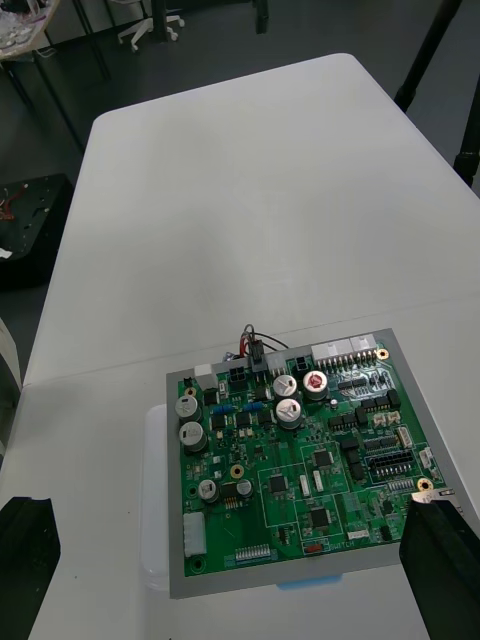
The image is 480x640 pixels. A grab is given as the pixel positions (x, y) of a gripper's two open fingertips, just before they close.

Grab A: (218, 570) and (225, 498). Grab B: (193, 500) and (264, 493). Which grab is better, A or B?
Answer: B

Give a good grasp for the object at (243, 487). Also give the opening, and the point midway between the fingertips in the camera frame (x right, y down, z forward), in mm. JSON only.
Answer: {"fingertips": [[190, 475], [268, 508]], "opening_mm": 59, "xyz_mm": [-5, 116, 267]}

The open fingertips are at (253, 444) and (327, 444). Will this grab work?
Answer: No

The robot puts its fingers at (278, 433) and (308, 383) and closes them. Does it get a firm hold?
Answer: No

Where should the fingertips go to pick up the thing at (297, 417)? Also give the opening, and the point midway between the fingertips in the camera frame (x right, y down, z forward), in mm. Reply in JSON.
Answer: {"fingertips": [[283, 373], [290, 439]], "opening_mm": 53, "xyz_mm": [39, 62, 293]}

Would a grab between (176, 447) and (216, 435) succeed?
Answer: Yes

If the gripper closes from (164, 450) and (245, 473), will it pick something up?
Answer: No

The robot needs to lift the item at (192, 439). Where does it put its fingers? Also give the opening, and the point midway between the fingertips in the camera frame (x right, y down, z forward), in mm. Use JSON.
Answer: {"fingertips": [[174, 442], [218, 437]], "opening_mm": 33, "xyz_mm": [-28, 88, 290]}

